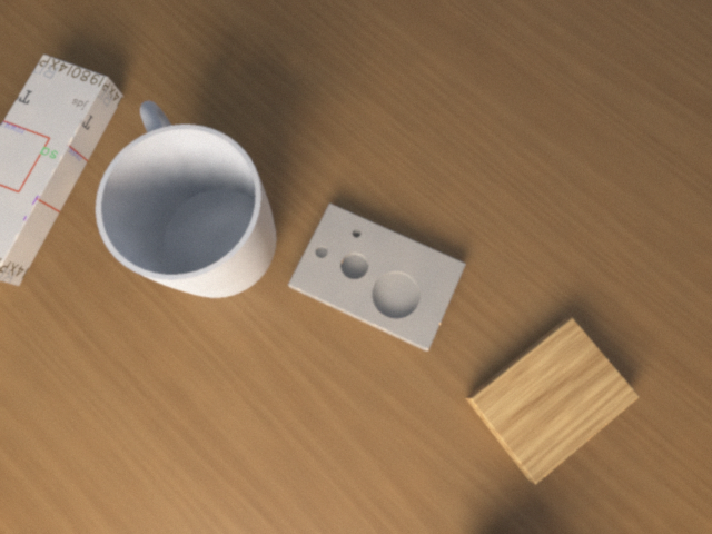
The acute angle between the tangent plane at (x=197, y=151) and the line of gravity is 2 degrees.
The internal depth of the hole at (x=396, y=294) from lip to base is 0.2 inches.
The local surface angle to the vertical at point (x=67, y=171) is 0 degrees.
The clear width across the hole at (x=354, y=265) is 0.8 inches.
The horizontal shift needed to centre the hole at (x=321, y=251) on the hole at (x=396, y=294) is 2.3 inches.
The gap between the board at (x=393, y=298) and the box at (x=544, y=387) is 1.5 inches.
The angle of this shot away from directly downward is 13 degrees.
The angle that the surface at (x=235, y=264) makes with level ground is 89 degrees.
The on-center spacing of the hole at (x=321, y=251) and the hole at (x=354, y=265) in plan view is 1.0 inches.
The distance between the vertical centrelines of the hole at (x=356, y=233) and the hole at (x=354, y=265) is 0.9 inches.
